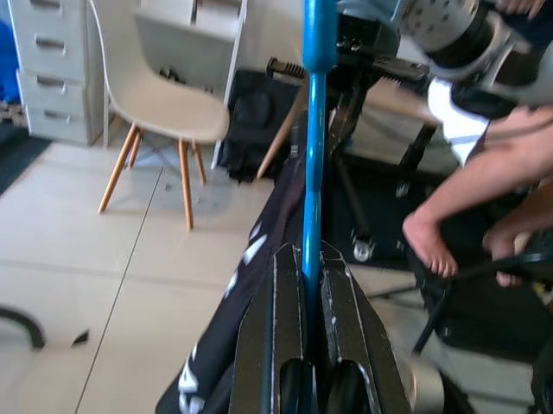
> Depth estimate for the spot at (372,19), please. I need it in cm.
about 26.4 centimeters
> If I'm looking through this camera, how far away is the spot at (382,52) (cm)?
about 27.0 centimeters
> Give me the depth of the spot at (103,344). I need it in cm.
about 87.8 centimeters
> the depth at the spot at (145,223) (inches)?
about 47.6 inches
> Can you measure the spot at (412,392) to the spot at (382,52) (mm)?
about 315 millimeters
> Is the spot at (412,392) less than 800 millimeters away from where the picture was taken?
yes
